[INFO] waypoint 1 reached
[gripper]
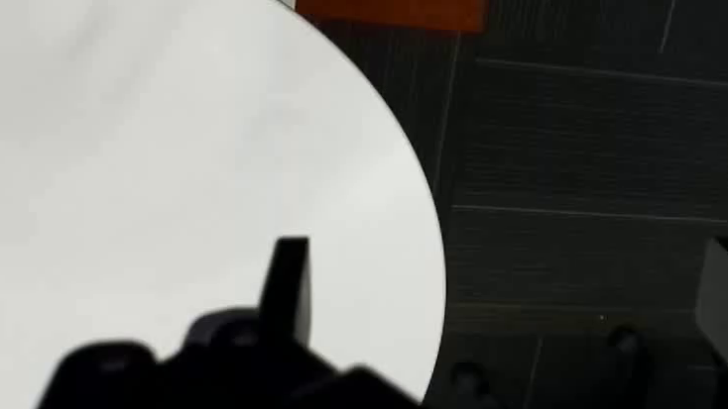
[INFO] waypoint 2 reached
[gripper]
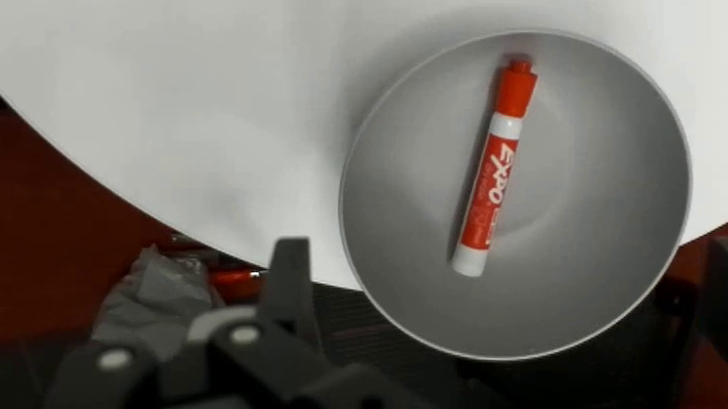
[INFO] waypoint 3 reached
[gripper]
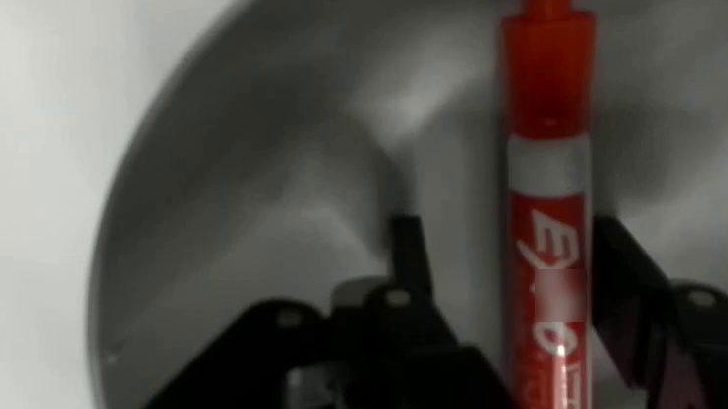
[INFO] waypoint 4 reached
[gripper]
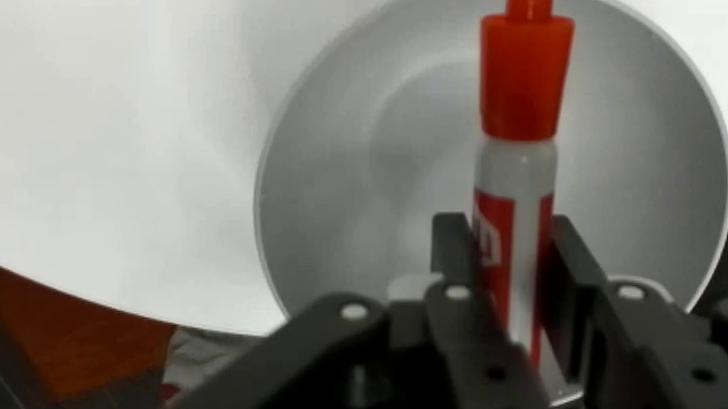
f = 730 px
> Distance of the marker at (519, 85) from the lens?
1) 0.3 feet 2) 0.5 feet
2) 0.5 feet
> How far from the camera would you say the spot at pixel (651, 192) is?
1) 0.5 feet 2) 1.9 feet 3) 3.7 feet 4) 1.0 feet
4) 1.0 feet
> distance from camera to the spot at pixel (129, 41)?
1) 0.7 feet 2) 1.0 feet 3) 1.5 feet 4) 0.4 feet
2) 1.0 feet
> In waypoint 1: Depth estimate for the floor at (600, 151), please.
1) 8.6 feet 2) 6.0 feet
2) 6.0 feet
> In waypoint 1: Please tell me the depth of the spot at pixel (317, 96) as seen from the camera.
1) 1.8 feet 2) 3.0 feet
1) 1.8 feet
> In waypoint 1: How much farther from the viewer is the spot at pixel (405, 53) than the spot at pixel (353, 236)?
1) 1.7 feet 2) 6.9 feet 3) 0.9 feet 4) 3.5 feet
4) 3.5 feet
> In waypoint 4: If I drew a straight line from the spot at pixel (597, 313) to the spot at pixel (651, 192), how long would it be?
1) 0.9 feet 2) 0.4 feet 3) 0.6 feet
3) 0.6 feet
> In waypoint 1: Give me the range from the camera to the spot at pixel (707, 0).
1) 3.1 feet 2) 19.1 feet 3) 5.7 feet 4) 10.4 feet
3) 5.7 feet
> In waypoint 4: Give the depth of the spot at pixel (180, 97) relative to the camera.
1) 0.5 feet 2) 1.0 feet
2) 1.0 feet
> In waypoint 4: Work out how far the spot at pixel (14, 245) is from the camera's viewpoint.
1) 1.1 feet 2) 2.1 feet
1) 1.1 feet
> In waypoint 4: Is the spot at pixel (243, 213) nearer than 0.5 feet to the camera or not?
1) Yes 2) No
2) No
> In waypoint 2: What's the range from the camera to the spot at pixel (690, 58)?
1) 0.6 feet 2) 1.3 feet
2) 1.3 feet
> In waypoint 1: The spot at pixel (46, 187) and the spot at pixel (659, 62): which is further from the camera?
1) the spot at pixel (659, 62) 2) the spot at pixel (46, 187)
1) the spot at pixel (659, 62)
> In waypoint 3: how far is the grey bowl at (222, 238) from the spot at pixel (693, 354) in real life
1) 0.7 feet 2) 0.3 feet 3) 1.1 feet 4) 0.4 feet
2) 0.3 feet
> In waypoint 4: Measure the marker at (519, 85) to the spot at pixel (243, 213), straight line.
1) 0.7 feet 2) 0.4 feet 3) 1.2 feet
1) 0.7 feet
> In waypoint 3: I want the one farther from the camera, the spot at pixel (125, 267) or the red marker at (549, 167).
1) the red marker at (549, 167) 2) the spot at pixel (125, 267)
1) the red marker at (549, 167)
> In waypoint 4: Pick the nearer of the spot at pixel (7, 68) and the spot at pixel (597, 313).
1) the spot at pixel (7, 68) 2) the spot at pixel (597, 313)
2) the spot at pixel (597, 313)
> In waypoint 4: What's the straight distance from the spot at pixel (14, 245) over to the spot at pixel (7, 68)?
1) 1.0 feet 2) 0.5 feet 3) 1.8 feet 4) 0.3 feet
4) 0.3 feet
